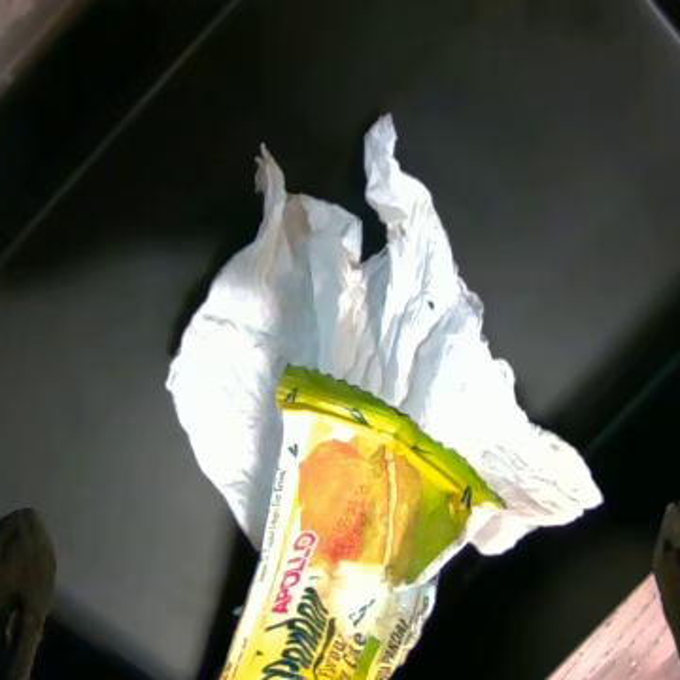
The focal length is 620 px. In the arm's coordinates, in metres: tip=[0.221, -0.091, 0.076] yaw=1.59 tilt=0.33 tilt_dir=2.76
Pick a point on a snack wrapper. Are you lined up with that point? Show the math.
Snack wrapper: at (378, 493)
Where the gripper would land: (319, 477)
Gap right in the picture: about 0.013 m
Gap up in the picture: about -0.005 m
Picture right, in the arm's axes = (cos(yaw), sin(yaw)) = (cos(1.59), sin(1.59)) = (-0.019, 1.000)
Picture up, in the arm's axes = (-sin(yaw), cos(yaw)) = (-1.000, -0.019)
Move = gap right * picture right + gap up * picture up = 0.013 * (-0.019, 1.000) + (-0.005) * (-1.000, -0.019) = (0.005, 0.013) m
Goal = tip + move = (0.221, -0.091) + (0.005, 0.013) = (0.226, -0.078) m
Length of the move = sqrt(0.005^2 + 0.013^2) = 0.014 m
Lined up (within 0.02 m)? 0.014 < 0.02, so yes
